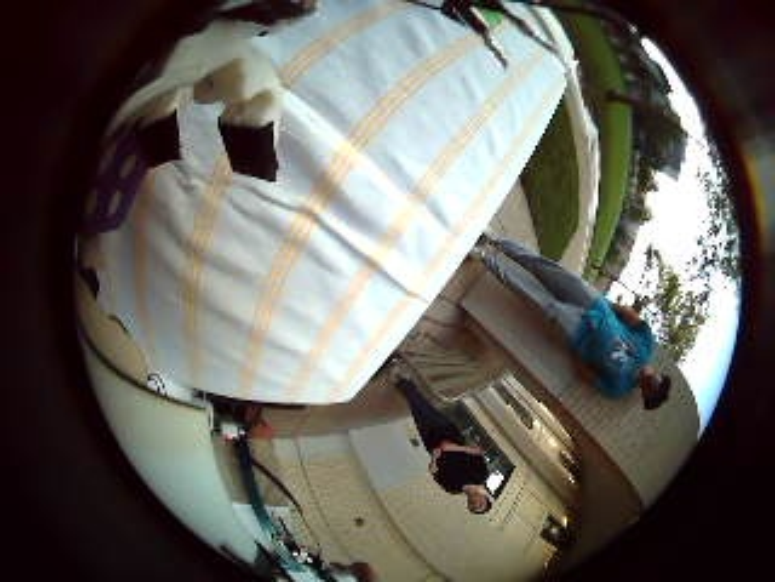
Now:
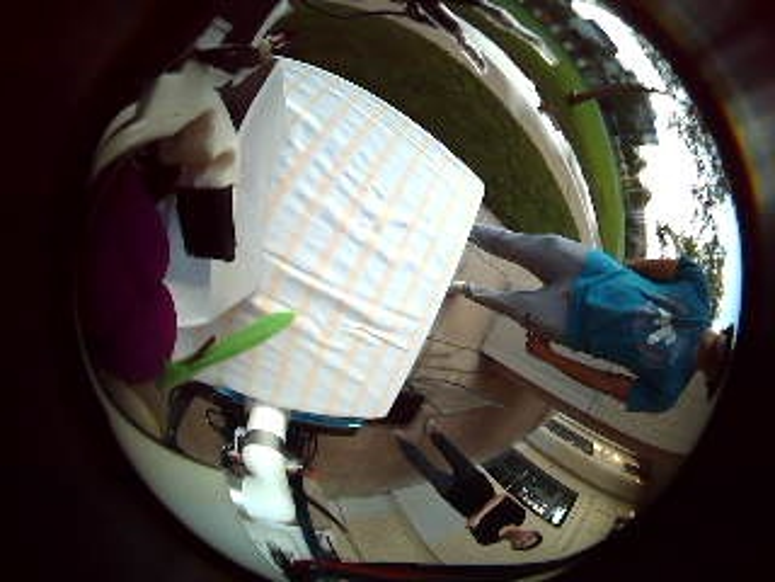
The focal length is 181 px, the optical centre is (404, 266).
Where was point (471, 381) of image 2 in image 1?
[441, 334]
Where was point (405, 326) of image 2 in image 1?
[425, 235]
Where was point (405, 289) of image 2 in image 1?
[448, 140]
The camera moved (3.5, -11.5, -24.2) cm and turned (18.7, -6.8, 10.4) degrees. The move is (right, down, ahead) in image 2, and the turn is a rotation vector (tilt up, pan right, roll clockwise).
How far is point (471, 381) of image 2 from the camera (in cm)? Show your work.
Match in image 1: (441, 334)
Lens distortion: too large to triangulate
Depth by eye: about 169.8 cm
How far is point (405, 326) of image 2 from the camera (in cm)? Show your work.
Match in image 1: (425, 235)
Lens distortion: small
Corrected for the turn = (425, 235) rotated by (-18.7, 6.8, -10.4) degrees = (446, 289)
Parallax in x = 446 - 405 = 41 px
Pixels from centre = 446 - 404 = 42 px
Depth = (focal length * move right - pixels from centre * move ahead) / parallax = (181 * 3.5 - 42 * (-24.2)) / 41 = (633.5 - (-1016.4)) / 41 = 1649.9 / 41 = 40.2 cm
